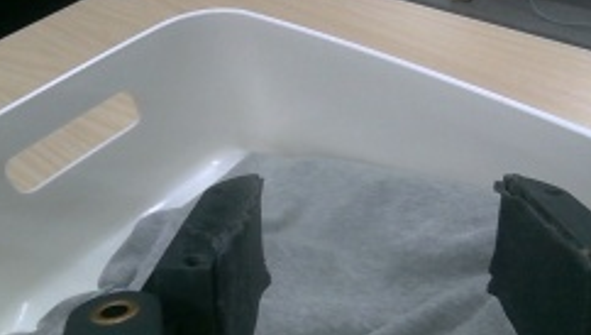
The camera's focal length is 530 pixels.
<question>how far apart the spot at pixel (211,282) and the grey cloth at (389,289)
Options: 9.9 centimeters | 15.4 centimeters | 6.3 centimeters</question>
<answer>15.4 centimeters</answer>
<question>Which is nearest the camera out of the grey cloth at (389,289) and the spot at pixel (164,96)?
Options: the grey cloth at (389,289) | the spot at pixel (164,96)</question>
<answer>the grey cloth at (389,289)</answer>
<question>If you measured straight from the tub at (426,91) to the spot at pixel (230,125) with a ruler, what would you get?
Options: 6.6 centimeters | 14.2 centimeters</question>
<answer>14.2 centimeters</answer>
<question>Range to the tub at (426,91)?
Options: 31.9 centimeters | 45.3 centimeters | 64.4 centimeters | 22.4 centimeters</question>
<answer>22.4 centimeters</answer>
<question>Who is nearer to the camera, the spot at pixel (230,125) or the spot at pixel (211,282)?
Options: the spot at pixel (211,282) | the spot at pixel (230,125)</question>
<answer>the spot at pixel (211,282)</answer>
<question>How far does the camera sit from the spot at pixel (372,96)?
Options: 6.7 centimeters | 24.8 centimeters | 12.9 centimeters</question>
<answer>24.8 centimeters</answer>
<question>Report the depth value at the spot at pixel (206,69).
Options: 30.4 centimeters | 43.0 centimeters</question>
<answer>30.4 centimeters</answer>
